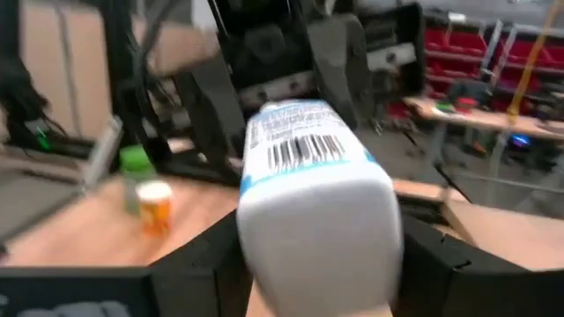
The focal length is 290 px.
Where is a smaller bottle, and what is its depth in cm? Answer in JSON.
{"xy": [137, 168], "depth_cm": 42.5}
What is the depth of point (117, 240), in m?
0.394
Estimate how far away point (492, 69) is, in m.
3.381
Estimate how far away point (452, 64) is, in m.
3.437
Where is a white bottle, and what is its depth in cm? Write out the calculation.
Pixel: (320, 220)
Edge pixels: (238, 208), (397, 208)
Span in the image = 397 - 238 = 159 px
Actual span ≈ 3.7 cm
Depth = focal length * actual span / span in the image = 290 * 3.7 / 159 = 6.7 cm
